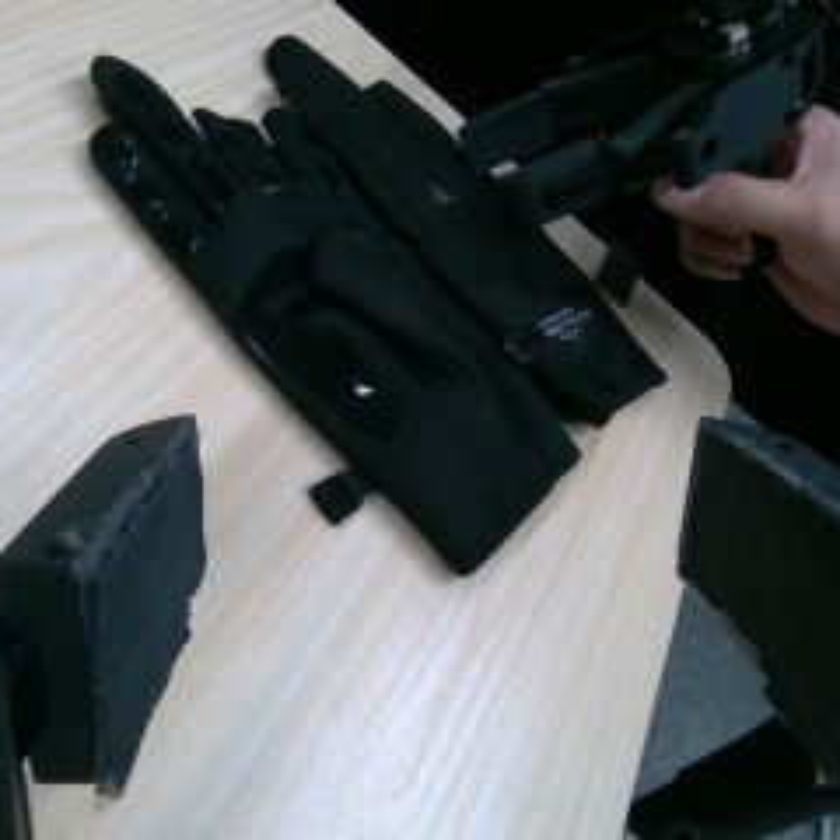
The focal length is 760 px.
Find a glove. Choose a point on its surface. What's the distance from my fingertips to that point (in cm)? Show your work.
Where the fingertips would meet: at (443, 470), depth ≈ 11.4 cm
Glove: at (344, 323), depth ≈ 25.7 cm
Forward = object depth - fingertip depth = 25.7 - 11.4 = 14.3 cm
Right of the fingertips ≈ -2.1 cm
Down from the fingertips ≈ -4.0 cm
Distance = sqrt(forward^2 + right^2 + down^2) = sqrt(14.3^2 + (-2.1)^2 + (-4.0)^2) = 15.0 cm
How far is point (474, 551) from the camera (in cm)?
23.5
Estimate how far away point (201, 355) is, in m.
0.237
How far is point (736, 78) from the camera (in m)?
0.265
